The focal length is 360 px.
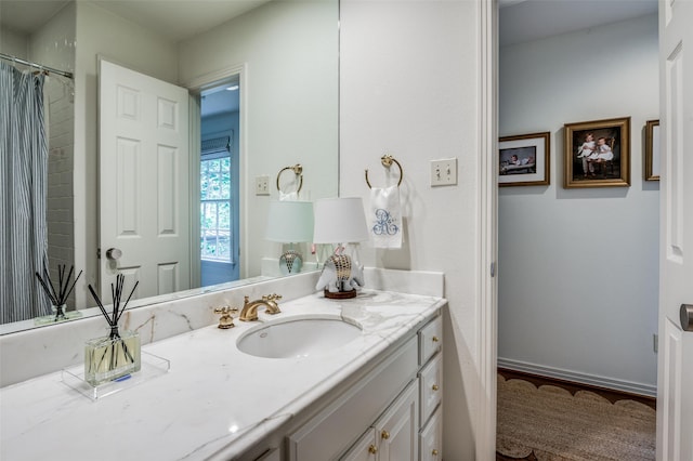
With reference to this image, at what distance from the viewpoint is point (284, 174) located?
1.58 meters

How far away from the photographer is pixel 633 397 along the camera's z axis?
2197mm

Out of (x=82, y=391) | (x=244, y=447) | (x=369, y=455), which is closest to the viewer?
(x=244, y=447)

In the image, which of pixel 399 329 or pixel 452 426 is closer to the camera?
pixel 399 329

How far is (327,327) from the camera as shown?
1242 millimetres

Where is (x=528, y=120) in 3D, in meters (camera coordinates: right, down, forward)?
(1.27, -0.77, 2.52)

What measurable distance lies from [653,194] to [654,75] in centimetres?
70

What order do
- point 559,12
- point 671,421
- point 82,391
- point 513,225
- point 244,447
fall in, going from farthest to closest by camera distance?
point 513,225
point 559,12
point 671,421
point 82,391
point 244,447

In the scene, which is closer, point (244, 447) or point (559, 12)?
point (244, 447)

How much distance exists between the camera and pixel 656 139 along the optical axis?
2127mm

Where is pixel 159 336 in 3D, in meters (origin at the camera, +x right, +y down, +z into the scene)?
(-0.50, 0.28, 0.96)

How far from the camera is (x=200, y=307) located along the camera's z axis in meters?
1.08

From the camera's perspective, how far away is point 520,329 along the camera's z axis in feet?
8.50

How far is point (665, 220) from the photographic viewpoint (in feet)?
3.53

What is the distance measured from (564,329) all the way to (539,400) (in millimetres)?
547

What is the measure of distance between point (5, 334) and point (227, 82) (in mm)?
927

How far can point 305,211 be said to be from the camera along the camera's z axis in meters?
1.66

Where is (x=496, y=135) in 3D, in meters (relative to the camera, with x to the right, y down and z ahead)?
(0.60, -0.38, 1.44)

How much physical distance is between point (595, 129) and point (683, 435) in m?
1.94

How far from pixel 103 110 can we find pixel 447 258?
1241 millimetres

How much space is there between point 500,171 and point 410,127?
139 cm

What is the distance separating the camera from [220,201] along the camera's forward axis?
1224 millimetres
